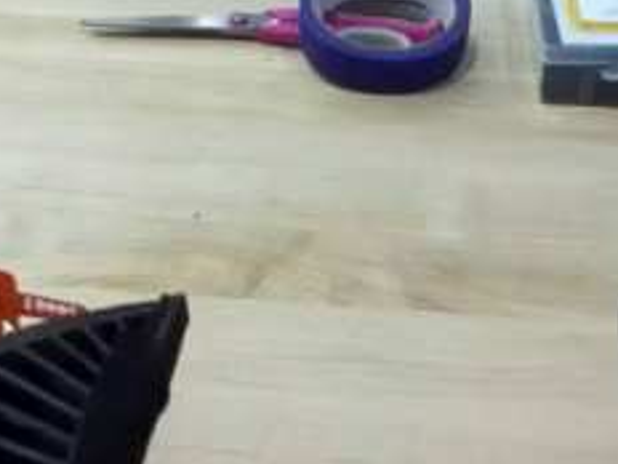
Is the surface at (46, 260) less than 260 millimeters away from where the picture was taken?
no
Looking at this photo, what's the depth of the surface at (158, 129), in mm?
511 millimeters
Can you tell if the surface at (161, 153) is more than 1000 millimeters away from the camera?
no
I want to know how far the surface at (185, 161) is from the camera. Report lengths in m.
0.488 meters
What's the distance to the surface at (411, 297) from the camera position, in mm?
408 millimeters
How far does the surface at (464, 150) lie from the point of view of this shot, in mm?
487 millimeters
